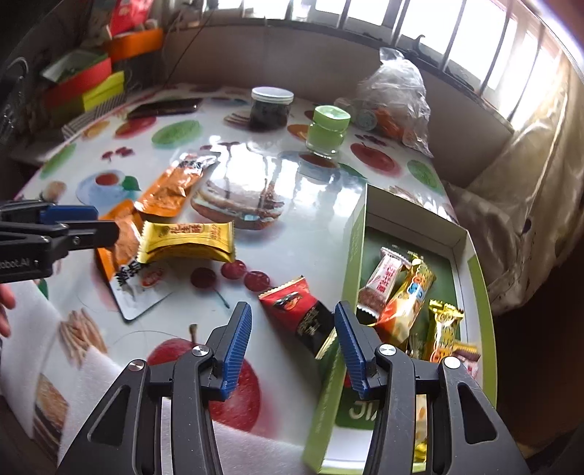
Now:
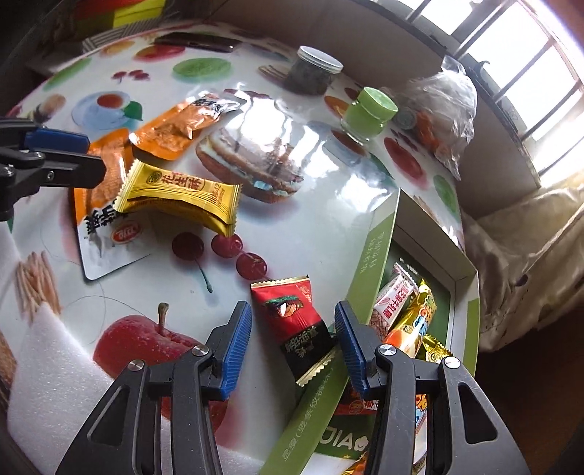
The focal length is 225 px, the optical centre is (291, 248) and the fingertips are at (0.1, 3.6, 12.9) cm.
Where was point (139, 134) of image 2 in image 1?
[141, 202]
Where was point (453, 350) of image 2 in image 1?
[466, 309]
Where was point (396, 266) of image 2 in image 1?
[383, 249]
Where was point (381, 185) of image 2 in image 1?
[356, 187]
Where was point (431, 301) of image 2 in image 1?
[425, 269]
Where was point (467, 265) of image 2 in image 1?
[457, 229]
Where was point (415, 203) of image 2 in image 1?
[386, 192]
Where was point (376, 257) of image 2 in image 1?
[357, 246]
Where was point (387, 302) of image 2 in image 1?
[379, 279]
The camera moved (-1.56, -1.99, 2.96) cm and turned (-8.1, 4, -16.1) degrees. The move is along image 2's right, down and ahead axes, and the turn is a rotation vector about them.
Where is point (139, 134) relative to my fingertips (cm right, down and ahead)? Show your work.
In image 1: (141, 202)
Lens distortion: too large to triangulate
Depth by eye ≈ 13.5 cm
Right of the camera ≈ -12.4 cm
Down from the camera ≈ -9.3 cm
From the fingertips = (right, down, depth) - fingertips = (-12.4, -9.3, 13.5) - (0.1, 3.6, 12.9) = (-12.5, -12.9, 0.6) cm
Between the fingers? no
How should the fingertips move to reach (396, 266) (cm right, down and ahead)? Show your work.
In image 1: (383, 249)
Lens distortion: too large to triangulate
Depth by eye ≈ 17.0 cm
Right of the camera ≈ 8.7 cm
Down from the camera ≈ 1.5 cm
From the fingertips = (right, down, depth) - fingertips = (8.7, 1.5, 17.0) - (0.1, 3.6, 12.9) = (8.6, -2.1, 4.1) cm
Between the fingers? no
